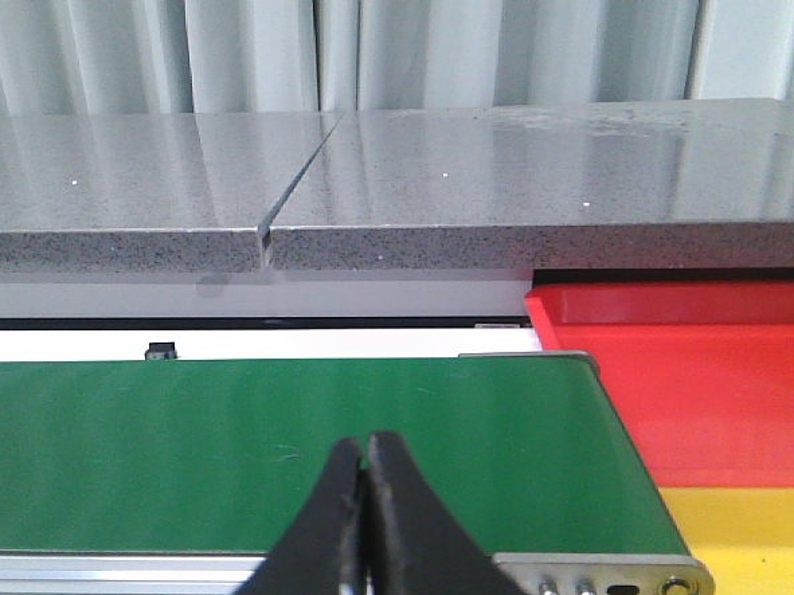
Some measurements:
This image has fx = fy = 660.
- left/right shift for the yellow tray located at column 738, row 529: 7 in right.
- Up or down in image to aim the gripper at the yellow tray: Down.
- the yellow tray along-axis offset from the fingertips: 7 in.
